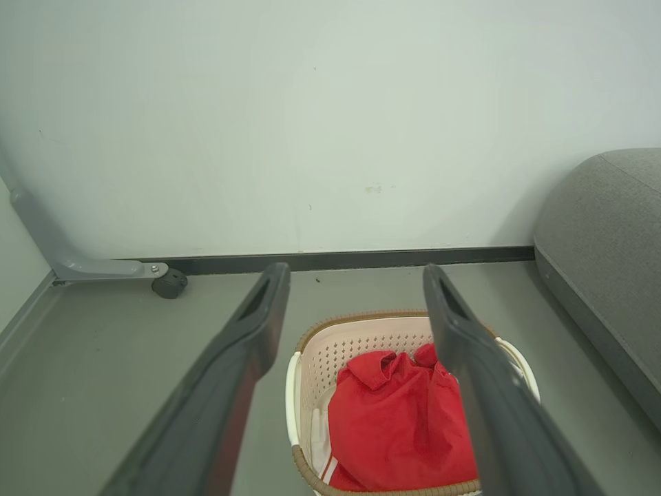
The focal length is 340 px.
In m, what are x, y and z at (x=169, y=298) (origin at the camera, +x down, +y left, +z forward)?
(0.104, 0.325, 0.689)

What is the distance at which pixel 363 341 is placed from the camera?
0.50 meters

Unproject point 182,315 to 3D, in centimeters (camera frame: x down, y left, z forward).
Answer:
(13.1, 28.7, 65.7)

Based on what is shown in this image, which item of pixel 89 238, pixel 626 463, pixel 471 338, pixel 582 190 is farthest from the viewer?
pixel 89 238

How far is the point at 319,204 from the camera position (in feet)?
2.20

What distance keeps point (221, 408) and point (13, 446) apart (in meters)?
0.64

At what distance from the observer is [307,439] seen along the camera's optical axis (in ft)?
1.33

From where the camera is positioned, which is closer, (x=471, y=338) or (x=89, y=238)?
(x=471, y=338)

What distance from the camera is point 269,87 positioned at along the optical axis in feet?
1.76

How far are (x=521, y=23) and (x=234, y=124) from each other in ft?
1.58

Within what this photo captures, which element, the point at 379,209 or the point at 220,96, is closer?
the point at 220,96

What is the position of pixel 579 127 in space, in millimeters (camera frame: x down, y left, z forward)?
(-231, -476, 599)

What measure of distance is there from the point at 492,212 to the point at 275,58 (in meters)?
0.53

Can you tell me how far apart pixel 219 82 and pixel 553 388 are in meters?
0.75

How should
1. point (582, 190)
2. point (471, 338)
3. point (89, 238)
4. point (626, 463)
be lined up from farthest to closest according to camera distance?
point (89, 238) → point (582, 190) → point (626, 463) → point (471, 338)

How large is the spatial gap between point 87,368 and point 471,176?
0.78m

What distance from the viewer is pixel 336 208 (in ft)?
2.22

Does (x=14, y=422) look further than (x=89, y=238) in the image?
No

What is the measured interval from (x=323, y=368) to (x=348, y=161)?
36.6 cm

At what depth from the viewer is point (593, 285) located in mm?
530

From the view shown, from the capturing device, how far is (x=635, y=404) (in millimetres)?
500

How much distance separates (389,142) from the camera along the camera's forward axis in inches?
23.67

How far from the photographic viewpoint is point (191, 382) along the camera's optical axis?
0.224ft
